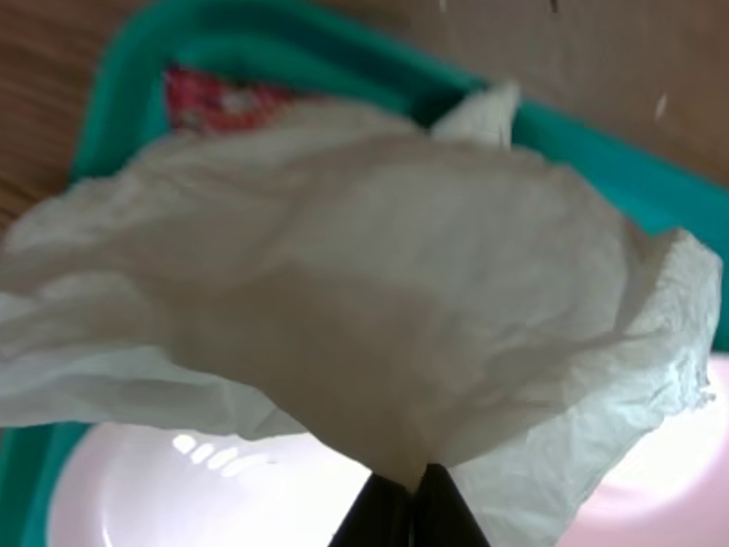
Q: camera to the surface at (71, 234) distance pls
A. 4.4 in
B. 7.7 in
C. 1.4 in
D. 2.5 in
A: B. 7.7 in
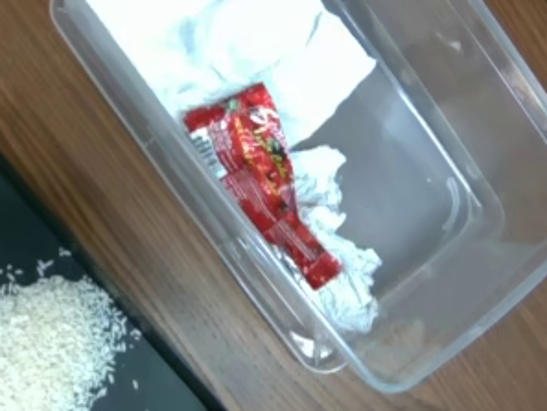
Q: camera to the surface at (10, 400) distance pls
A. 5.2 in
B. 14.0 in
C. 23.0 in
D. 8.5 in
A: B. 14.0 in
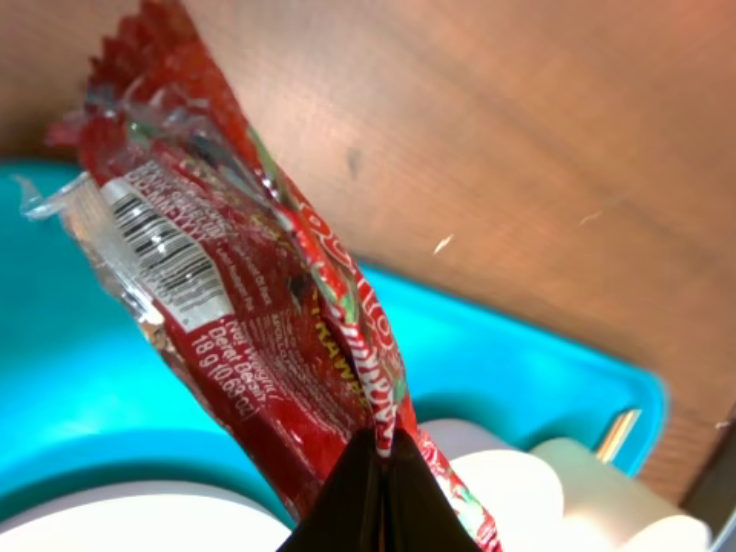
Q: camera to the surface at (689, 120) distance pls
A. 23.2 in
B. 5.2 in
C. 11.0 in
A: C. 11.0 in
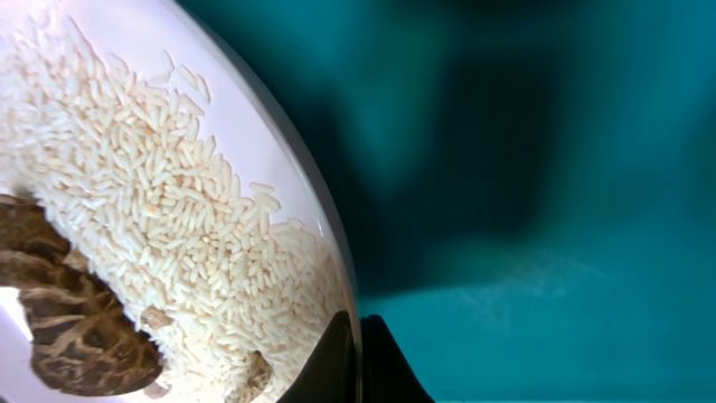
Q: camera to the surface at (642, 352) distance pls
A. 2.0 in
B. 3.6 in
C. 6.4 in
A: B. 3.6 in
